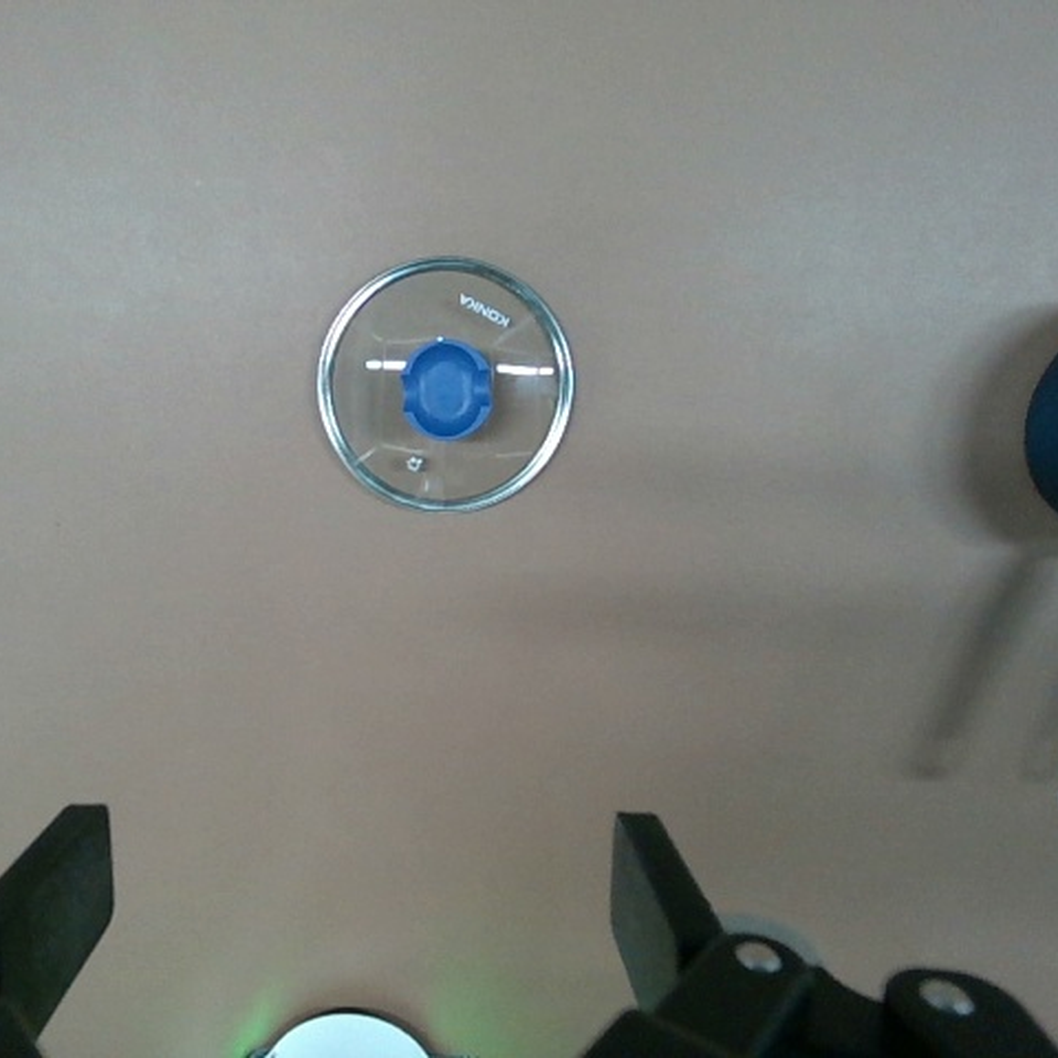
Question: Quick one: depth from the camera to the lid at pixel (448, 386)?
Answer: Approx. 53.0 centimeters.

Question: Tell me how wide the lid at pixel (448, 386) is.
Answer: Approx. 17.3 centimeters.

